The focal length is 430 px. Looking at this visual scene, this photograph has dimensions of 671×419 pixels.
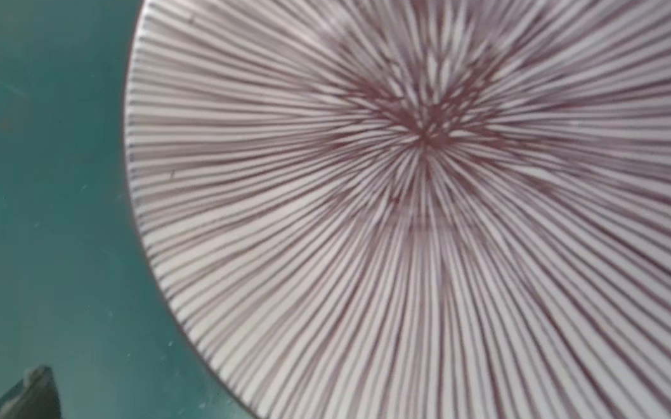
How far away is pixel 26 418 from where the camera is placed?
0.084m

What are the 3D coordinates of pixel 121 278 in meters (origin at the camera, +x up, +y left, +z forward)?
(-0.024, 0.080, 0.151)

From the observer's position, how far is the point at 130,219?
0.488ft

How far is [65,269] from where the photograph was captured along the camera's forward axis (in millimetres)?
156

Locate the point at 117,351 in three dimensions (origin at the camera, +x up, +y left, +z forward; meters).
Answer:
(-0.050, 0.082, 0.153)

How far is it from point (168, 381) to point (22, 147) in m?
0.109

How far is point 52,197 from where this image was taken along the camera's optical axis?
15.5 centimetres

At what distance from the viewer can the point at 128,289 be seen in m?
0.150

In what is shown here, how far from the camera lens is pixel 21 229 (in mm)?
159

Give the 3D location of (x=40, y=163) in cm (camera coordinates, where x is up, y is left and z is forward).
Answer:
(1.7, 12.2, 15.6)

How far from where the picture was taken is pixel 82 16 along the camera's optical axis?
14.7 centimetres

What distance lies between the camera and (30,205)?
0.517 ft

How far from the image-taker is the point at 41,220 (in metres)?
0.157
